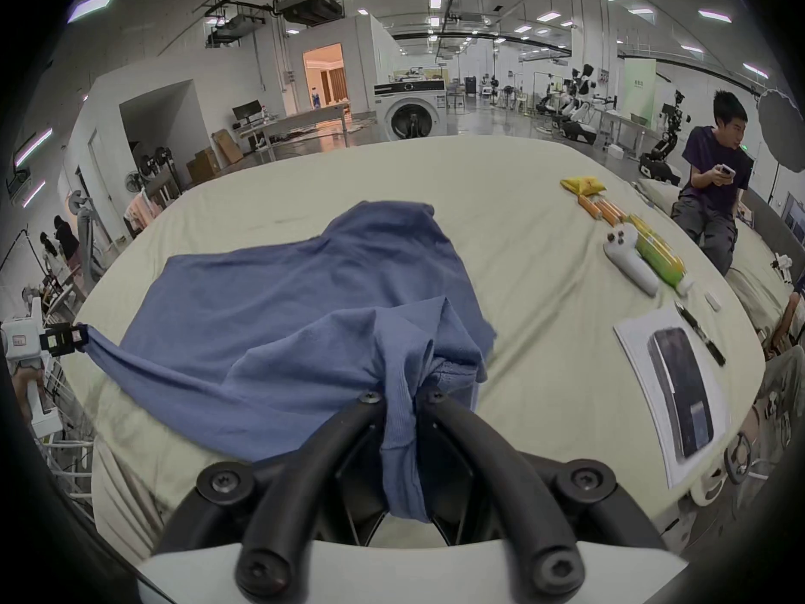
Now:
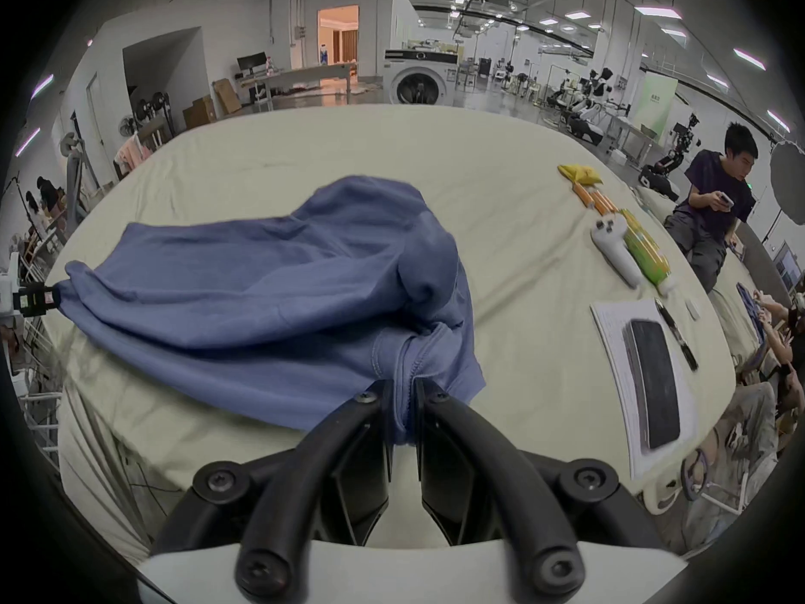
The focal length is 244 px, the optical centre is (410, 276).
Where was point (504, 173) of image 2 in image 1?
[510, 200]
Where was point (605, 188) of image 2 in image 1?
[609, 194]
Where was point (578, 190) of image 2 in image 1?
[584, 203]
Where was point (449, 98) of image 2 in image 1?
[442, 124]
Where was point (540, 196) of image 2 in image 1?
[549, 219]
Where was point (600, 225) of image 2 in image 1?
[611, 237]
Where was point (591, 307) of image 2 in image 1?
[614, 328]
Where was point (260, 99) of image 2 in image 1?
[261, 147]
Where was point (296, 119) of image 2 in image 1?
[298, 168]
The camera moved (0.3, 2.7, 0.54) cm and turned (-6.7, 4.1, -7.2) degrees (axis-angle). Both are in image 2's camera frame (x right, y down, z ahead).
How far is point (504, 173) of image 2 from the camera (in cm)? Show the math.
Match in image 1: (510, 200)
Lens distortion: too large to triangulate
Depth ~ 44.0 cm
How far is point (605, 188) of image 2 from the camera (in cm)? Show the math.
Match in image 1: (609, 194)
Lens distortion: too large to triangulate
Depth ~ 49.5 cm
